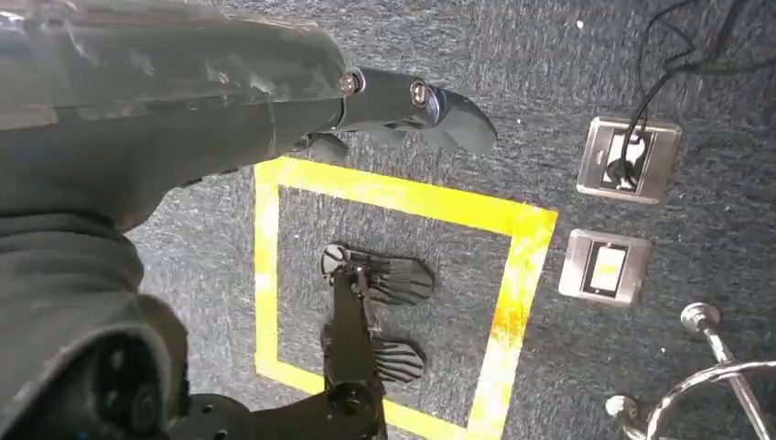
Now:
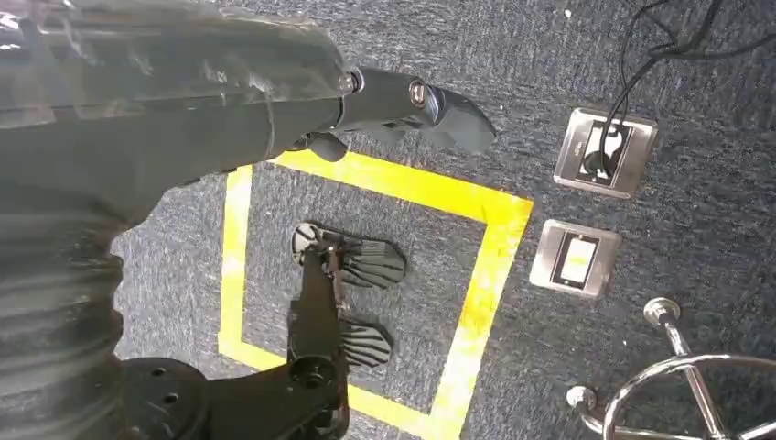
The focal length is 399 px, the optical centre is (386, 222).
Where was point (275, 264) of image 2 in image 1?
[306, 285]
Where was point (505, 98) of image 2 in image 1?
[522, 112]
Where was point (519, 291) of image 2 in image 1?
[549, 301]
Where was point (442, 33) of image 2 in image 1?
[455, 52]
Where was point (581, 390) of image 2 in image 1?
[621, 399]
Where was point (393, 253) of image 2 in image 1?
[420, 270]
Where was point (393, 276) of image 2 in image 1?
[422, 292]
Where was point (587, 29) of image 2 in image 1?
[600, 39]
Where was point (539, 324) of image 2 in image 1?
[572, 334]
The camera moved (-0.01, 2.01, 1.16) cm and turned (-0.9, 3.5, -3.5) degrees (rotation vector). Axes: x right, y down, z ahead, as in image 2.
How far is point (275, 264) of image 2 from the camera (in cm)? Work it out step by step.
Same point in image 1: (306, 285)
Lens distortion: small
Corrected for the turn = (306, 285) rotated by (0.9, -3.5, 3.5) degrees = (277, 274)
Disparity in y = 274 − 264 = 10 px
Pixels from centre = 274 − 222 = 52 px
Depth = (focal length × move down − pixels from centre × move ahead) / disparity = (399 × 2.01 − 52 × 1.16) / 10 = (801.99 − 60.32) / 10 = 741.67 / 10 = 74.2 cm
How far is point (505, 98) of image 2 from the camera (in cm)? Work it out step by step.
Same point in image 1: (522, 112)
Lens distortion: small
Corrected for the turn = (522, 112) rotated by (0.9, -3.5, 3.5) degrees = (502, 115)
Disparity in y = 115 − 98 = 17 px
Pixels from centre = 115 − 222 = -107 px
Depth = (focal length × move down − pixels from centre × move ahead) / disparity = (399 × 2.01 − (-107) × 1.16) / 17 = (801.99 − (-124.12)) / 17 = 926.11 / 17 = 54.5 cm
